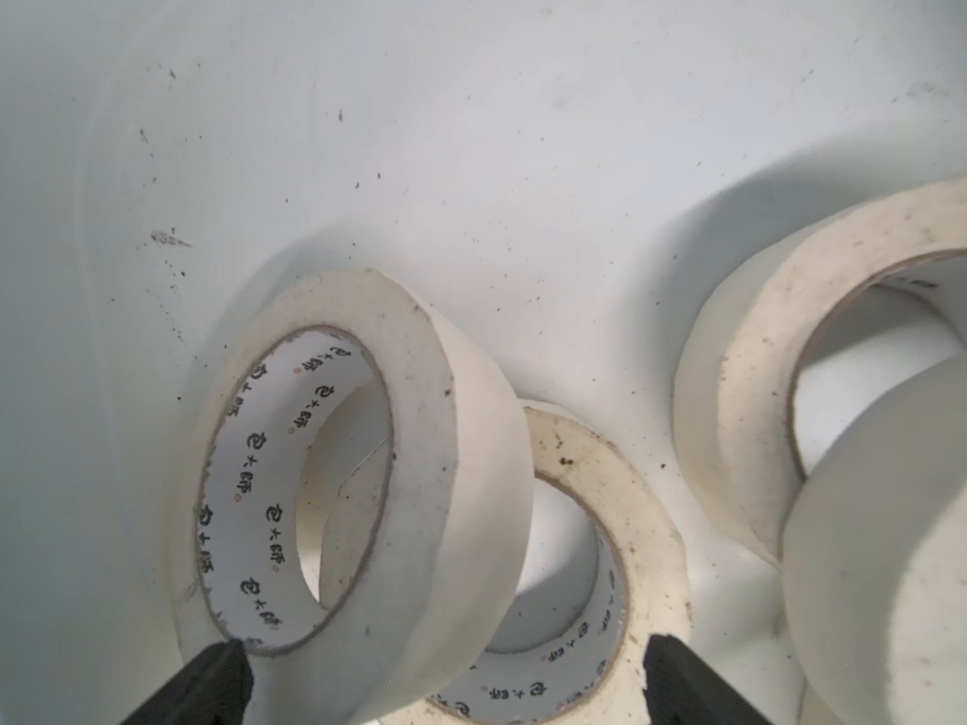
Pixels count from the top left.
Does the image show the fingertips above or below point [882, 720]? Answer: Above
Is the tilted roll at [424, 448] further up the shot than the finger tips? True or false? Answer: True
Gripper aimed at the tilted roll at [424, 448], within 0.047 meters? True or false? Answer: True
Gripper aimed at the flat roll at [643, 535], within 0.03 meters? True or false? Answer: False
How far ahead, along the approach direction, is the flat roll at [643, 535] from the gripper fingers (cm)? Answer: 3.4 centimeters
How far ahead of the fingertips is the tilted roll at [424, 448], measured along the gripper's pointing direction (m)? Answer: 0.012 meters
